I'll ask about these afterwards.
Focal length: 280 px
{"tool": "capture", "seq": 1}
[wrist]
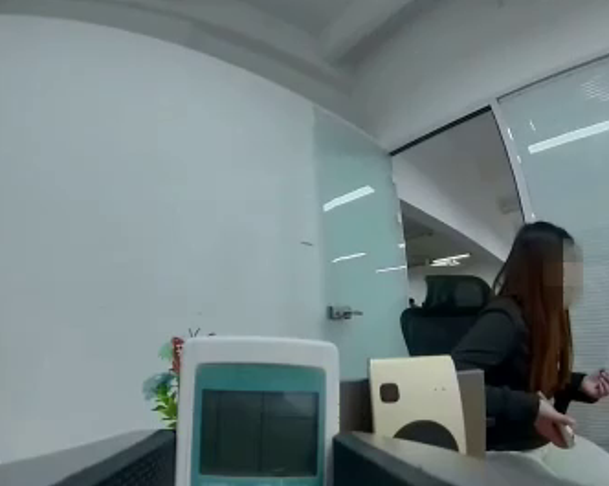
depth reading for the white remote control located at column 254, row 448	0.07m.
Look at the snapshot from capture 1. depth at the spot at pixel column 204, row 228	1.20m.
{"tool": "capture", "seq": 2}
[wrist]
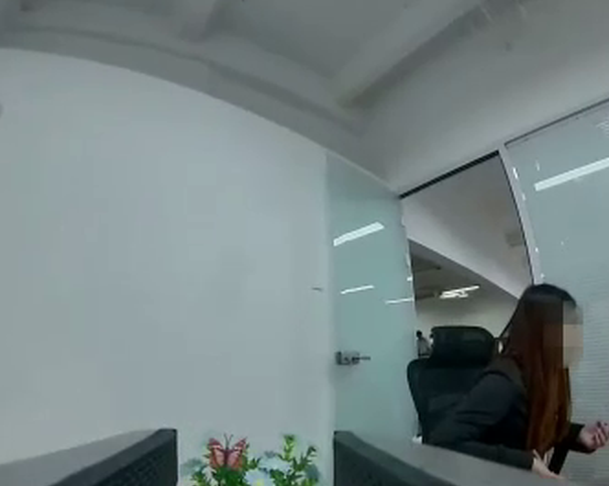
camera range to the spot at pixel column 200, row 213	1.29m.
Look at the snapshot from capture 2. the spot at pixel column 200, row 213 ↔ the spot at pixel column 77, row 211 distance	0.55m.
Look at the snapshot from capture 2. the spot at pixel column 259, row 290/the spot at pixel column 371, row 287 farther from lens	The spot at pixel column 371, row 287.
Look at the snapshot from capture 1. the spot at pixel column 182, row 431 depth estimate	0.07m.
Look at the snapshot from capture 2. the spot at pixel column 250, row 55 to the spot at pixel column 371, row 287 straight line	2.02m.
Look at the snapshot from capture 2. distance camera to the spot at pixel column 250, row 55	2.11m.
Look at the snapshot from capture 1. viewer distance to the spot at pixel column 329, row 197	1.77m.
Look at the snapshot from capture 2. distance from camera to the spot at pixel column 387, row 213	2.23m.
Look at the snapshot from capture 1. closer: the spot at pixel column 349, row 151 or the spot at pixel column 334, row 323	The spot at pixel column 334, row 323.
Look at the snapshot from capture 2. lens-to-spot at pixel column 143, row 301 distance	0.99m.
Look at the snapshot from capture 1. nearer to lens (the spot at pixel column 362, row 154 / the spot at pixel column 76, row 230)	The spot at pixel column 76, row 230.
